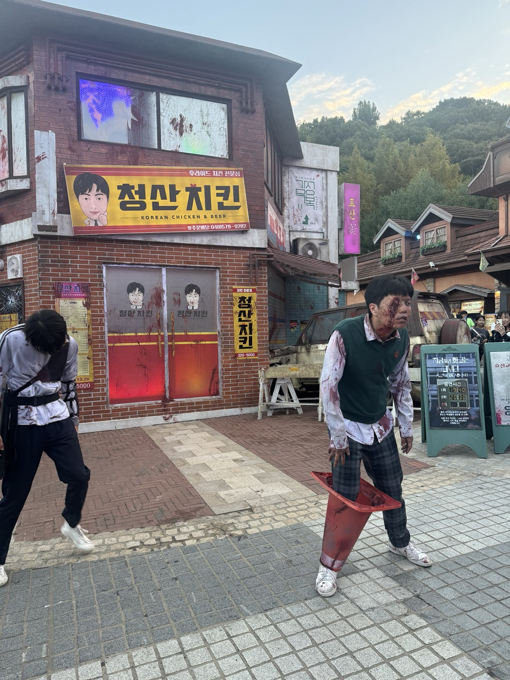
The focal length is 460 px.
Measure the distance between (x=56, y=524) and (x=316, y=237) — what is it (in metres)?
11.6

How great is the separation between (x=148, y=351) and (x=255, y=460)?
3245 millimetres

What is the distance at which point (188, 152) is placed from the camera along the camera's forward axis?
27.9 ft

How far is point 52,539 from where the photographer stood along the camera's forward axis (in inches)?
148

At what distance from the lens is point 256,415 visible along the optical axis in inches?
345

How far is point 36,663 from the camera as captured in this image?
7.62 feet

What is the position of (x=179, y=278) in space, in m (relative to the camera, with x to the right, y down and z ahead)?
(-1.37, -1.11, 8.37)

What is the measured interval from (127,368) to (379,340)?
5896mm

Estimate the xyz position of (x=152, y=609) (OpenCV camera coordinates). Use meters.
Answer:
(-0.61, 1.60, 2.74)

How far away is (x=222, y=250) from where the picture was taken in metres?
8.64

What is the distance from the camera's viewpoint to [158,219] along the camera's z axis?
26.4 feet

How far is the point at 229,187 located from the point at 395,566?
23.3ft

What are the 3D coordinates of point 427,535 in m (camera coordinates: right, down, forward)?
(1.34, 1.53, 3.60)

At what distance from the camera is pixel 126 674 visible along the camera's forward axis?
223cm

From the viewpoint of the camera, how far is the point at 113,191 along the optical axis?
7.77 m

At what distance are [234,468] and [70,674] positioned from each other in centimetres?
328

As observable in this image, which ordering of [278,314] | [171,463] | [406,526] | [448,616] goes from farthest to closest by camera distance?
[278,314] → [171,463] → [406,526] → [448,616]

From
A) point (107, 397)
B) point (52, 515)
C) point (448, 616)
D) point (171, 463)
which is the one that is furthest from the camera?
point (107, 397)

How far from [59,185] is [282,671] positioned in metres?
7.45

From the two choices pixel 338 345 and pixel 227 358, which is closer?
pixel 338 345

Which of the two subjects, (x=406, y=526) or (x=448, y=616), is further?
(x=406, y=526)

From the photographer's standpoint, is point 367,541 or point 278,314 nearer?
point 367,541

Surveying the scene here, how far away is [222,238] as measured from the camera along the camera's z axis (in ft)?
28.2
